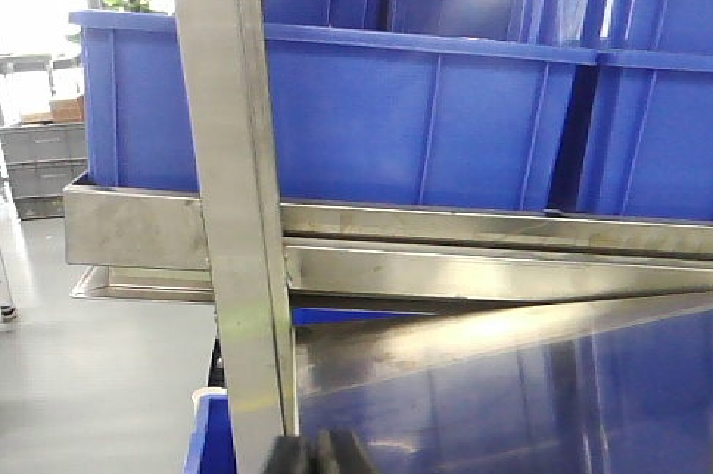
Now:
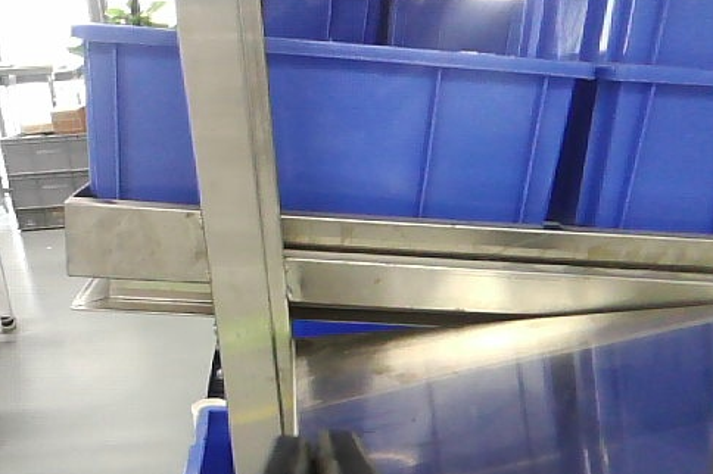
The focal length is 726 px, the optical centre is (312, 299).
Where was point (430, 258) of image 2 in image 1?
[431, 245]
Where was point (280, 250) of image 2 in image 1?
[280, 238]
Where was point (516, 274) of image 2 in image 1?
[516, 261]
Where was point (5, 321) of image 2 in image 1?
[5, 310]
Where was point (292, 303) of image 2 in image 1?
[292, 291]
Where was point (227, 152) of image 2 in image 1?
[227, 139]
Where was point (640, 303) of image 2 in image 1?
[641, 290]
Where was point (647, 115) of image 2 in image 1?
[648, 102]
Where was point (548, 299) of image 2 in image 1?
[549, 286]
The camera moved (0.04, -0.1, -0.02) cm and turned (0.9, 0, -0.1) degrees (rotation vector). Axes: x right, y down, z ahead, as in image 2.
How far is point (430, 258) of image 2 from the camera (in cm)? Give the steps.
Same point in image 1: (431, 245)
Lens distortion: small
Corrected for the turn = (431, 245) rotated by (-0.9, 0, 0.1) degrees = (431, 257)
Parallax in x = 431 - 430 = 1 px, too small to triangulate
Estimated depth: about 66.0 cm
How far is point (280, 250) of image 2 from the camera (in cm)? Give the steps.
Same point in image 1: (280, 238)
Lens distortion: small
Corrected for the turn = (280, 238) rotated by (-0.9, 0, 0.1) degrees = (280, 249)
Parallax in y = 249 - 250 = -1 px, too small to triangulate
Estimated depth: about 61.7 cm
